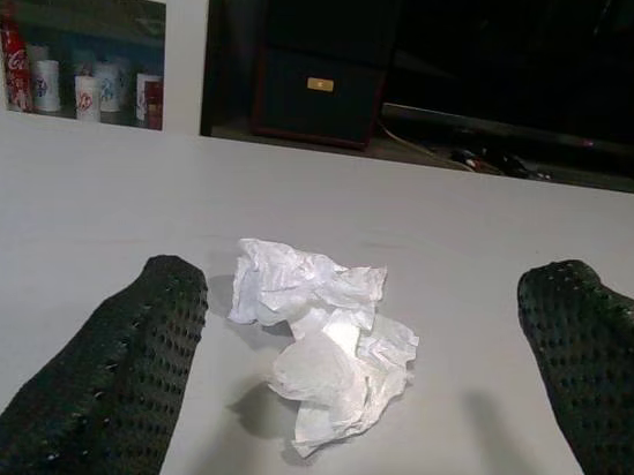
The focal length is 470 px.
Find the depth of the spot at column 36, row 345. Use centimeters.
Roughly 16.1 cm from the viewpoint.
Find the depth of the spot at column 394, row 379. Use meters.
I'd say 0.179 m.
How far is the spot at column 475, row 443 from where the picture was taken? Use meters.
The spot at column 475, row 443 sits about 0.159 m away.
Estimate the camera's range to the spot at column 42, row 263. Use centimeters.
Its depth is about 20.2 cm.
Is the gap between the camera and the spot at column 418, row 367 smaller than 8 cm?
no
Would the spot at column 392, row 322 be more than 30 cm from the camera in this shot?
no
